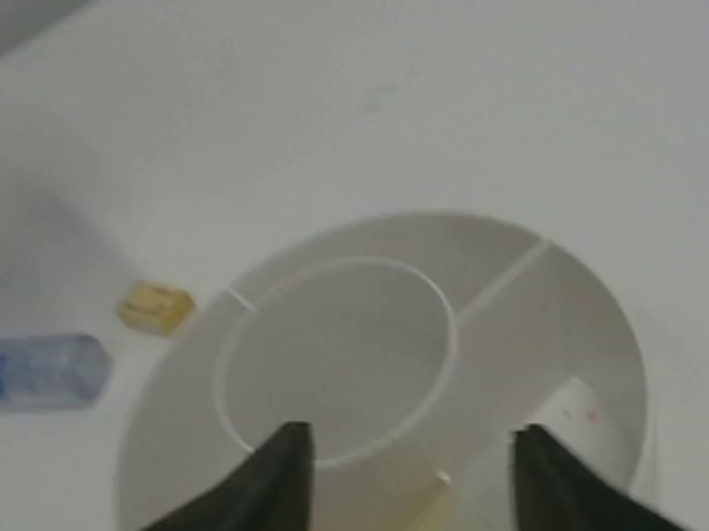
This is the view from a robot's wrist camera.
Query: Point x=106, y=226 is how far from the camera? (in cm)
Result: approx. 47.3 centimetres
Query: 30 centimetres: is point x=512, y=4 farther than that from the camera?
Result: yes
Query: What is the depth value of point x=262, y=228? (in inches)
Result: approx. 16.8 inches
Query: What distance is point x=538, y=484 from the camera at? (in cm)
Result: approx. 11.9 centimetres
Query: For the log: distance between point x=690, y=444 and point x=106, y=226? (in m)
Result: approx. 0.345 metres
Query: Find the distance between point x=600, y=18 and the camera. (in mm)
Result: approx. 460 millimetres
